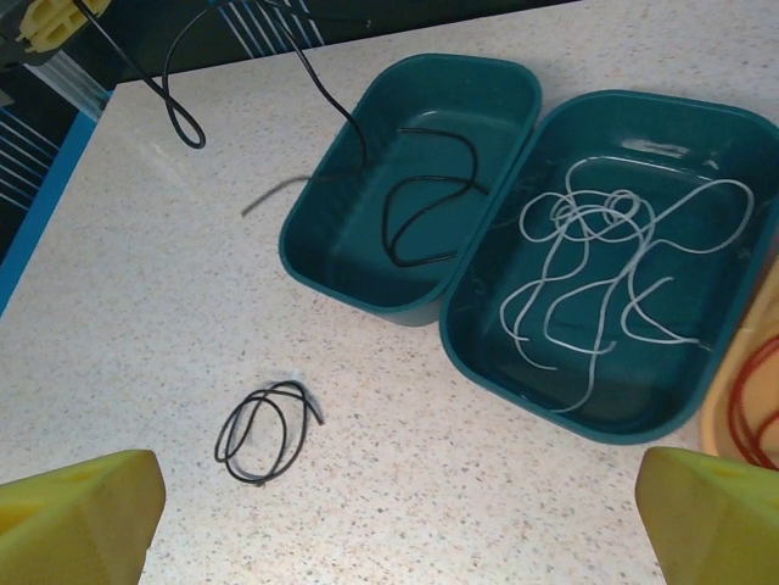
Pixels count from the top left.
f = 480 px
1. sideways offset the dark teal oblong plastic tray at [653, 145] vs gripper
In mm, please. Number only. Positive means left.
-201
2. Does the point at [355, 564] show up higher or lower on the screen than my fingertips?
lower
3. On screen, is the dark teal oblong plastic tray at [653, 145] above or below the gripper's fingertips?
above
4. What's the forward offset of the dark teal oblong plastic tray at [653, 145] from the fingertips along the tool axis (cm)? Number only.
32
